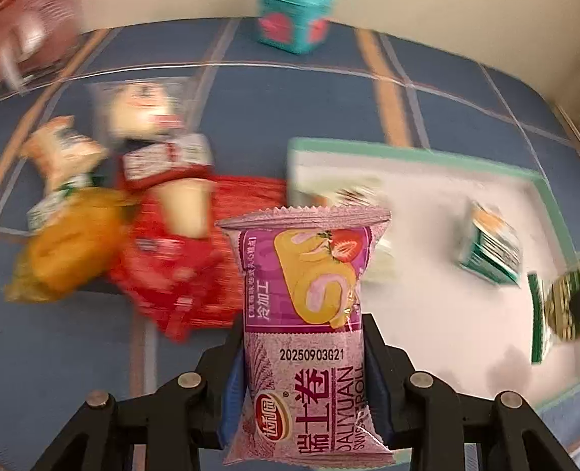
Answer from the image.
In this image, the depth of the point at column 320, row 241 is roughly 10.0cm.
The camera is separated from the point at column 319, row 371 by 8.7cm.
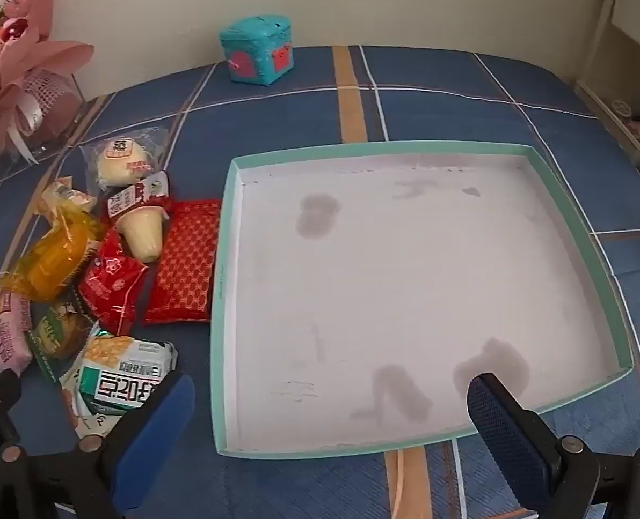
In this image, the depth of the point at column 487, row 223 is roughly 25.2cm.
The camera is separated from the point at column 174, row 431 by 8.0cm.
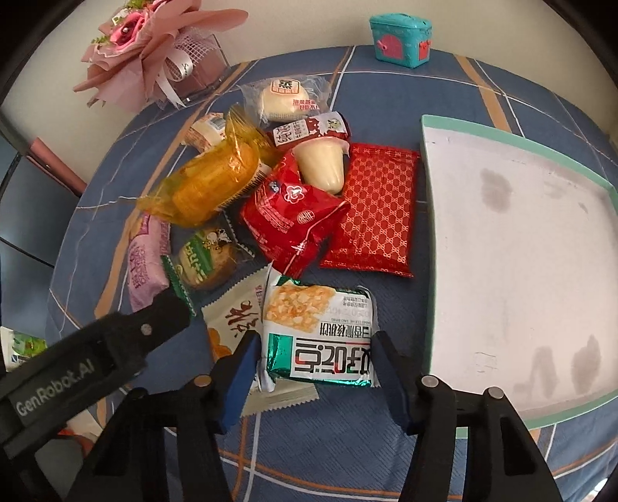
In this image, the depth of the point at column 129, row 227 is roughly 23.6cm.
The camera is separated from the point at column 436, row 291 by 11.3cm.
